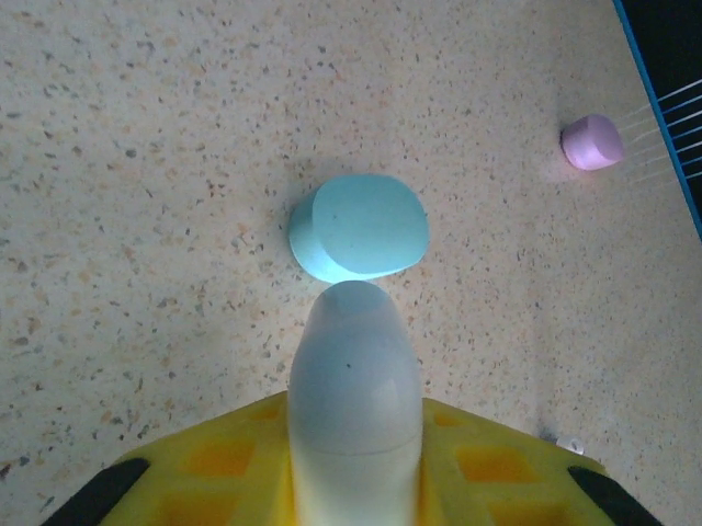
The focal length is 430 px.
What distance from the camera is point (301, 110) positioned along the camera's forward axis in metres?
0.189

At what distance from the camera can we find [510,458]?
0.213 ft

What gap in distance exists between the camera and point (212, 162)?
0.520 feet

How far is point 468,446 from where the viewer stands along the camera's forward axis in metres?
0.067

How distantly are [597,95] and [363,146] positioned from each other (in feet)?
1.082

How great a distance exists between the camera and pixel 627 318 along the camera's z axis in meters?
0.336

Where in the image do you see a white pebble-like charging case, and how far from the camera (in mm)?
(353, 384), 61 mm

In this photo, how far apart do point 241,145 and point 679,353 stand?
16.66 inches

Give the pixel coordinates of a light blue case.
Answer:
(361, 230)

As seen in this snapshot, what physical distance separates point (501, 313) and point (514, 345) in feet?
0.065

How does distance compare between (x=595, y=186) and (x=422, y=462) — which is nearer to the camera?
(x=422, y=462)

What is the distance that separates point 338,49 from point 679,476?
0.389 meters

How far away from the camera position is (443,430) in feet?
0.234

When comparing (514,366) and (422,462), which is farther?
(514,366)

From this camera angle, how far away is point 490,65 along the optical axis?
0.990ft

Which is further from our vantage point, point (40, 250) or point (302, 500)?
point (40, 250)

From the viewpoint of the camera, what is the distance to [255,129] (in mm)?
173

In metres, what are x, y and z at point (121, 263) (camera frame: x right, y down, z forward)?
(-0.072, 0.000, 0.132)

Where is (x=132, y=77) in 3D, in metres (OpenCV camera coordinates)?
(-0.077, -0.065, 0.148)
